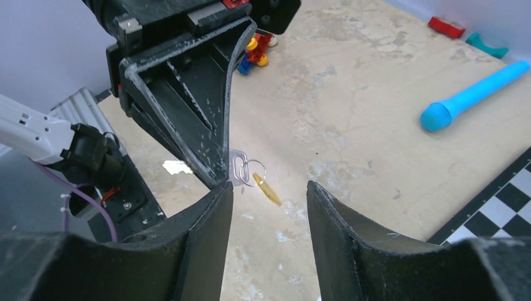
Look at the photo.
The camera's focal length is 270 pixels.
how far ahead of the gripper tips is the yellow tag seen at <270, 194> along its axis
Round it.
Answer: Approx. 21 centimeters.
